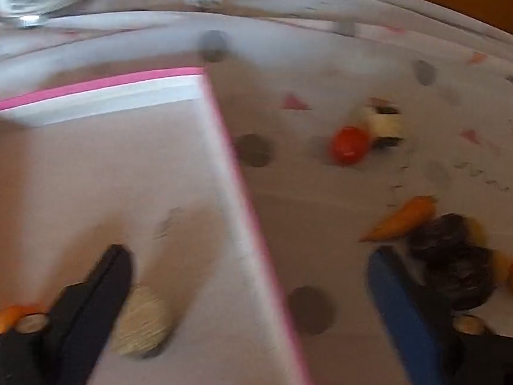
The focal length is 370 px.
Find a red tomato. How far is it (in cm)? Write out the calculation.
Location: (350, 144)
Endpoints: (350, 126), (350, 164)
Span in the image = 164 − 126 = 38 px
Physical span ≈ 2.9 cm
Distance from the camera = focal length × physical span / span in the image = 370 × 2.9 / 38 = 28.2 cm
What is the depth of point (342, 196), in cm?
25.4
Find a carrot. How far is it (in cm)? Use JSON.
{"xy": [416, 211], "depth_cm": 23.3}
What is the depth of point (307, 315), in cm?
19.5
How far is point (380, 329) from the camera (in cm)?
19.3
